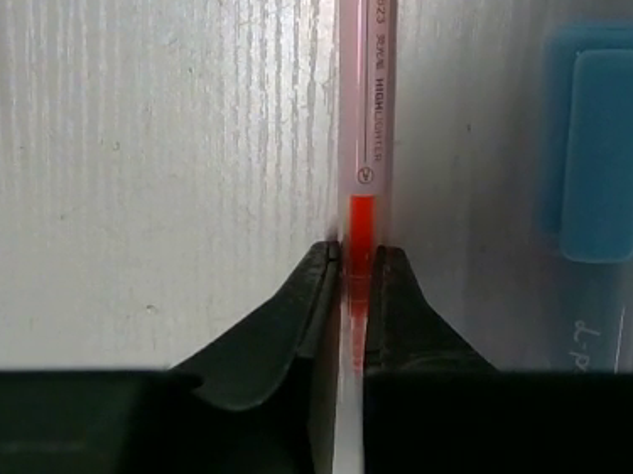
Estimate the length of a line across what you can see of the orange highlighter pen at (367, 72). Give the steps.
Real size ~ 1.1 cm
Endpoints: (341, 72), (392, 72)
Apparent size = 392 - 341 = 51 px
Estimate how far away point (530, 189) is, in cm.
14.3
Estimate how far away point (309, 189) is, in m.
0.149
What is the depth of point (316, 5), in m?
0.137
